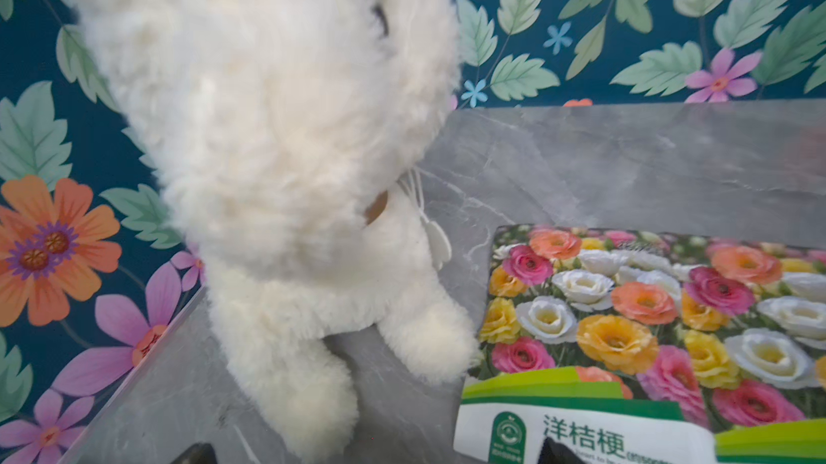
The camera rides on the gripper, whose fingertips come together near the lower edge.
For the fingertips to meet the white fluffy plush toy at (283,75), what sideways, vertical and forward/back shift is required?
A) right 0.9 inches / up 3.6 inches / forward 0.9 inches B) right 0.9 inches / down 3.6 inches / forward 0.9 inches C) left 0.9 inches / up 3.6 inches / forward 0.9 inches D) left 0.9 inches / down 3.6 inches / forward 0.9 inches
C
